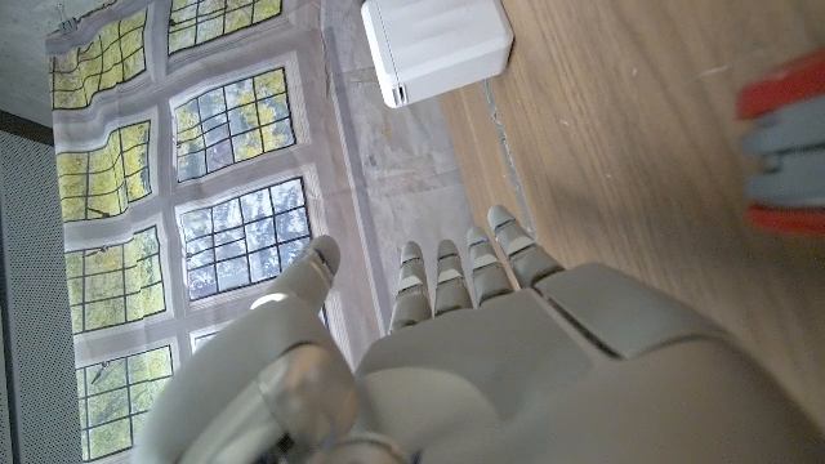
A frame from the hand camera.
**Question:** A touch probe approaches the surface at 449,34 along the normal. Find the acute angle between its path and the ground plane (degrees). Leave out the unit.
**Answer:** 1

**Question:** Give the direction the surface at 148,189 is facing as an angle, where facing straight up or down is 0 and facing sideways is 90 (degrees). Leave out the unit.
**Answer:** 83

